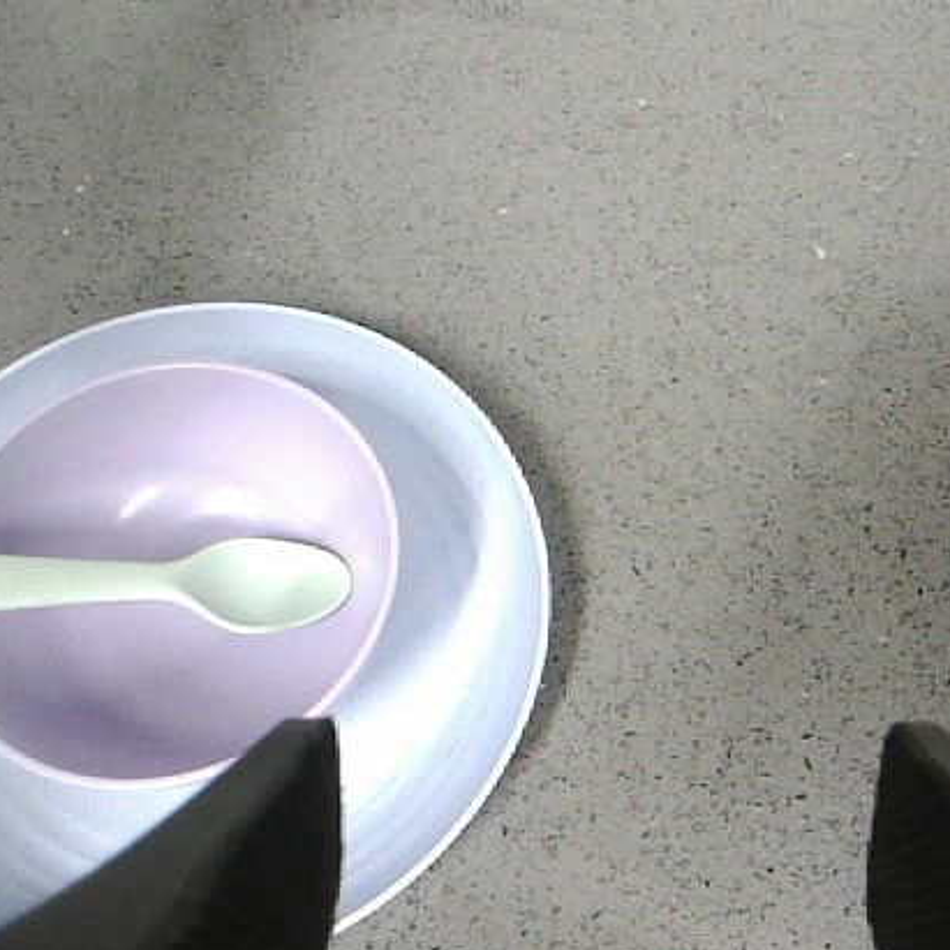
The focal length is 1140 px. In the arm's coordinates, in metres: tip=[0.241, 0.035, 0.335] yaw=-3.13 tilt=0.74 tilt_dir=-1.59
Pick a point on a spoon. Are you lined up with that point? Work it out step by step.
Spoon: at (239, 583)
Where the gripper would land if lowered straight down: (566, 907)
Offset right in the picture ≈ -0.113 m
Offset up in the picture ≈ 0.101 m
Picture right, in the arm's axes = (cos(yaw), sin(yaw)) = (cos(-3.13), sin(-3.13)) = (-1.000, -0.012)
Picture up, in the arm's axes = (-sin(yaw), cos(yaw)) = (0.012, -1.000)
Move = offset right × picture right + offset up × picture up = -0.113 × (-1.000, -0.012) + 0.101 × (0.012, -1.000) = (0.114, -0.100) m
Target = tip + move = (0.241, 0.035) + (0.114, -0.100) = (0.355, -0.065) m
Length of the move = √(0.114² + (-0.100)²) = 0.152 m
Lined up (within 0.02 m)? 0.152 ≥ 0.02, so no
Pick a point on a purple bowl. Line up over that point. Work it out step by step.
Purple bowl: at (162, 461)
Where the gripper would land if lowered straight down: (566, 907)
Offset right in the picture ≈ -0.144 m
Offset up in the picture ≈ 0.145 m
Picture right, in the arm's axes = (cos(yaw), sin(yaw)) = (cos(-3.13), sin(-3.13)) = (-1.000, -0.012)
Picture up, in the arm's axes = (-sin(yaw), cos(yaw)) = (0.012, -1.000)
Move = offset right × picture right + offset up × picture up = -0.144 × (-1.000, -0.012) + 0.145 × (0.012, -1.000) = (0.146, -0.143) m
Target = tip + move = (0.241, 0.035) + (0.146, -0.143) = (0.387, -0.108) m
Length of the move = √(0.146² + (-0.143)²) = 0.204 m
Lined up already (within 0.02 m)? 0.204 ≥ 0.02, so no
